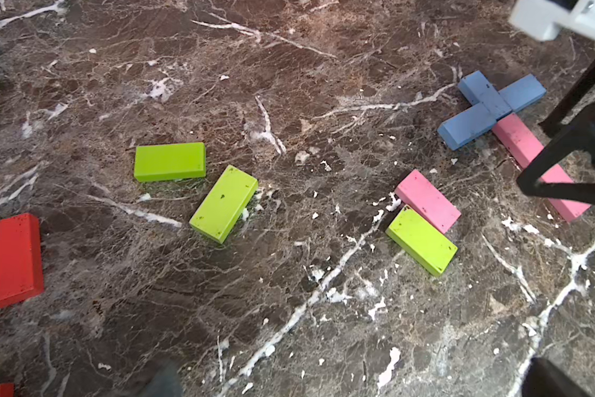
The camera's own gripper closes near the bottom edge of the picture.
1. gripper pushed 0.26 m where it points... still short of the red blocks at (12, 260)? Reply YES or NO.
NO
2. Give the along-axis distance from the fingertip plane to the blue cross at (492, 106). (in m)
The blue cross at (492, 106): 0.334 m.
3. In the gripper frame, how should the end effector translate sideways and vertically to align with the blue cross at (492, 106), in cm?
The sideways and vertical offset from the gripper's axis to the blue cross at (492, 106) is 16.3 cm to the right and 3.0 cm down.
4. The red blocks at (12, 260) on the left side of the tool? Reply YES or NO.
YES
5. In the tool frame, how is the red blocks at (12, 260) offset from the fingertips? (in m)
In the tool frame, the offset from the fingertips to the red blocks at (12, 260) is 0.255 m to the left, 0.087 m down and 0.151 m forward.
